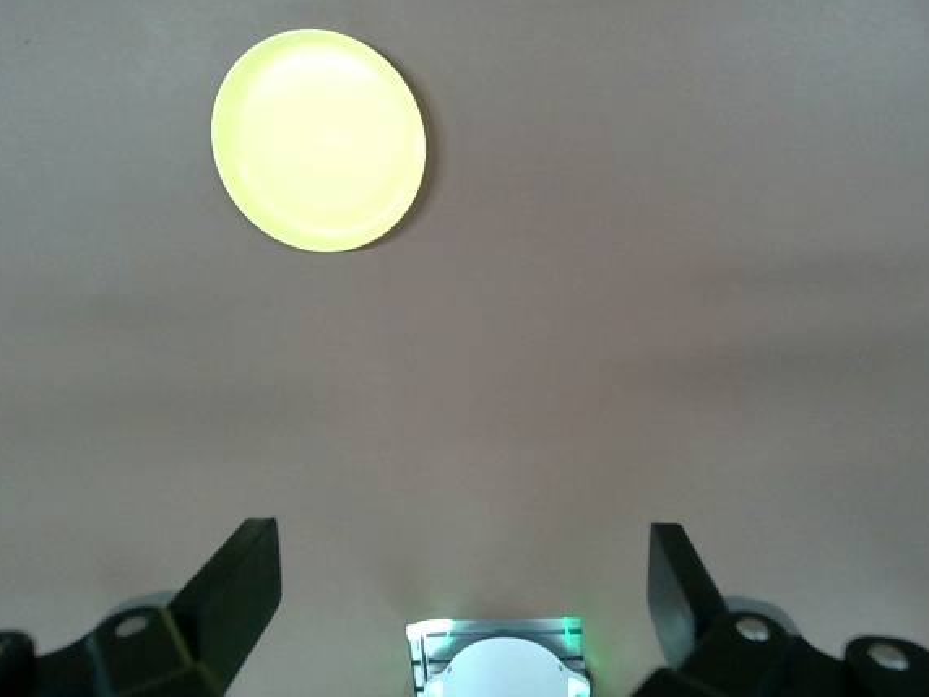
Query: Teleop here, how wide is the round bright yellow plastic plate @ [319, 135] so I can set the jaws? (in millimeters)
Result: 183 millimeters
